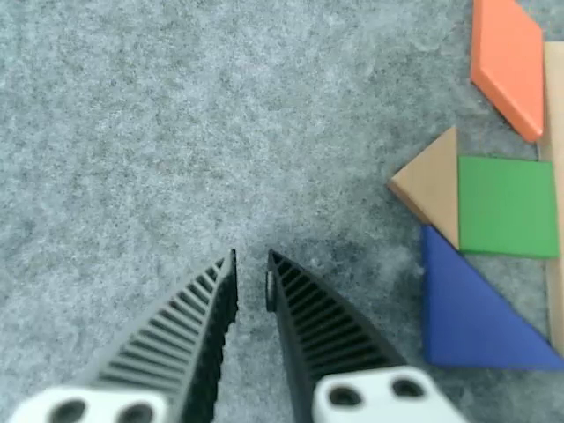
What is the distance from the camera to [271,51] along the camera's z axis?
0.170 meters

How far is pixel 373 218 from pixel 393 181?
1.6 cm

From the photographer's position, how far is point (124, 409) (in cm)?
6.9

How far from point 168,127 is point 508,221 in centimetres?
13.5

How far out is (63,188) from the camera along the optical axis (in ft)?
0.525

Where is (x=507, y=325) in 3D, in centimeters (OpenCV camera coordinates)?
(7.7, 3.8, 13.5)

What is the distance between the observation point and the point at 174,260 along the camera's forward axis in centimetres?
15.2

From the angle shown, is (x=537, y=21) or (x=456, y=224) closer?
(x=456, y=224)

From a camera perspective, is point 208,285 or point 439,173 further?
point 439,173

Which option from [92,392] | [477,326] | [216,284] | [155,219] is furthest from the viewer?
[155,219]

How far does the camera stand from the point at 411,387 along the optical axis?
75 mm

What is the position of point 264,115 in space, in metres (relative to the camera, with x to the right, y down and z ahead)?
(-0.006, -0.041, 0.164)

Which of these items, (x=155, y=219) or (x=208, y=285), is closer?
(x=208, y=285)

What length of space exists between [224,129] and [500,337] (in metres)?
0.127

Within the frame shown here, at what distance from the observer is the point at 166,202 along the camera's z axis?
0.157 metres

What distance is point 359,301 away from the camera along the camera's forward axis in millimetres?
148

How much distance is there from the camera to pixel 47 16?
0.575 feet

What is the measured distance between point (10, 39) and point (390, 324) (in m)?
0.200

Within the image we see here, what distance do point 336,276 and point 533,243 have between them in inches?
2.75

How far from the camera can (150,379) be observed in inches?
3.12

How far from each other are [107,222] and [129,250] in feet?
0.048

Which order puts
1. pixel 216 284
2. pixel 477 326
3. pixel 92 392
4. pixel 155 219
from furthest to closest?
pixel 155 219
pixel 477 326
pixel 216 284
pixel 92 392

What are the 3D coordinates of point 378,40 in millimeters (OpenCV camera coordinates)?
(42, -74, 170)
